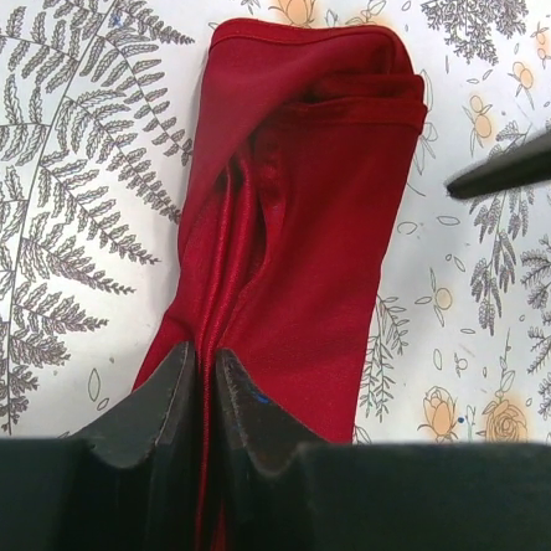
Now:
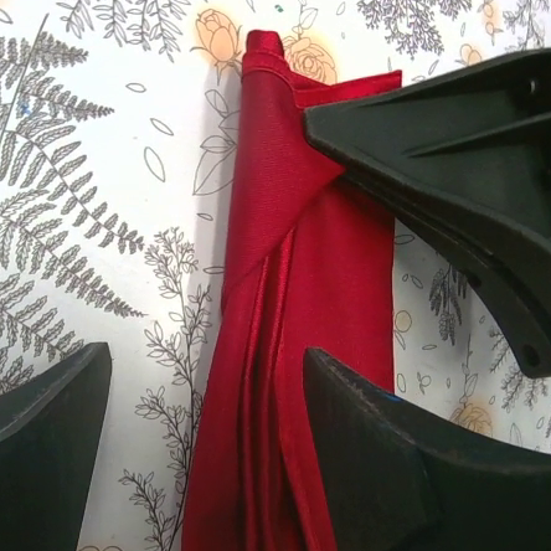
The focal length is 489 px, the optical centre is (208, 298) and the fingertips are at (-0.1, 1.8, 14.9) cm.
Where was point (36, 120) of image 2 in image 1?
[125, 33]
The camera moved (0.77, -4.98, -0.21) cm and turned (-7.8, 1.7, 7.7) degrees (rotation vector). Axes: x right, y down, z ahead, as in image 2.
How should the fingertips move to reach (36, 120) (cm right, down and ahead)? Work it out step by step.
Match in image 1: (125, 33)
Lens distortion: small
With the camera's turn undone = (125, 33) rotated by (7.8, -1.7, -7.7) degrees = (59, -46)
Shift in y = -46 - 120 = -166 px
Pixels from centre = -46 - 298 = -344 px
Depth = (focal length * move down - pixels from centre * move ahead) / shift = (489 * (-4.98) - (-344) * (-0.21)) / (-166) = (-2435.22 - 72.24) / (-166) = -2507.46 / (-166) = 15.1 cm
Right of the camera = (x - centre x) * depth / focal length = (36 - 208) * 15.1 / 489 = -5.3 cm
Down from the camera = (y - centre y) * depth / focal length = (120 - 298) * 15.1 / 489 = -5.5 cm
From the fingertips = (right, down, depth) - fingertips = (-5.3, -5.5, 15.1) - (-0.1, 1.8, 14.9) = (-5.2, -7.3, 0.2) cm
Is that point where the fingertips would close? no
